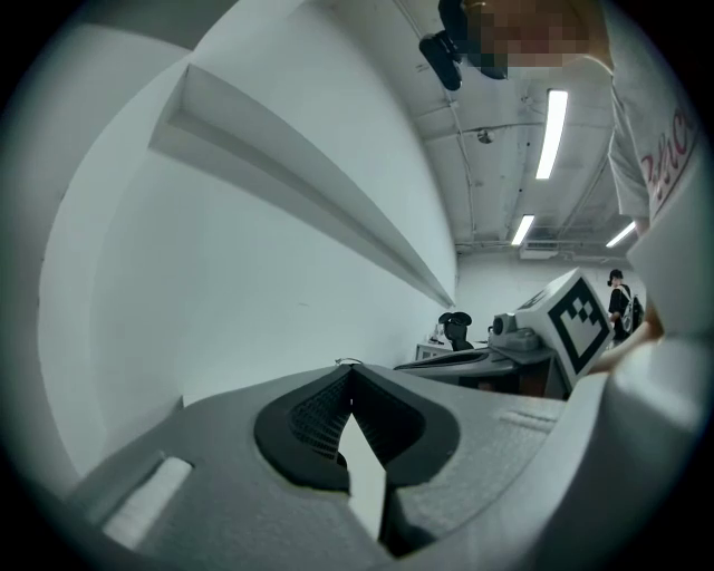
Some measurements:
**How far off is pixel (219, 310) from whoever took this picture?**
~35.6 cm

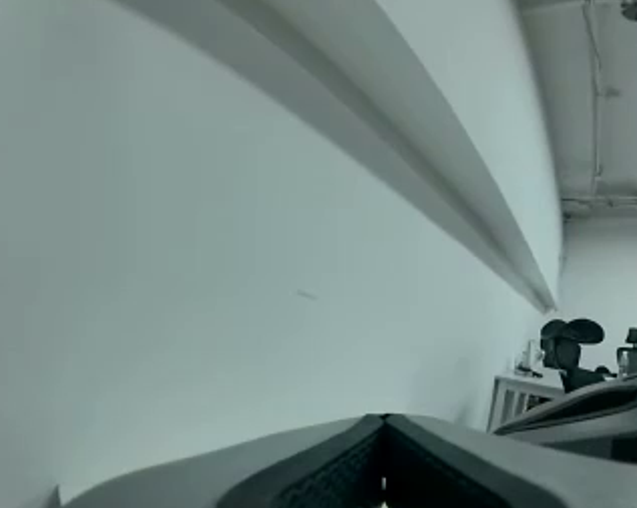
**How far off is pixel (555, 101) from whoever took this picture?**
~199.4 cm

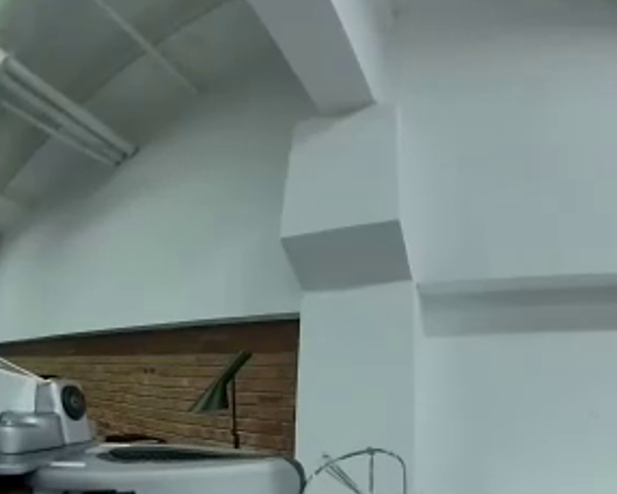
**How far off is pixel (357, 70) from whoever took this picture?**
~112.7 cm

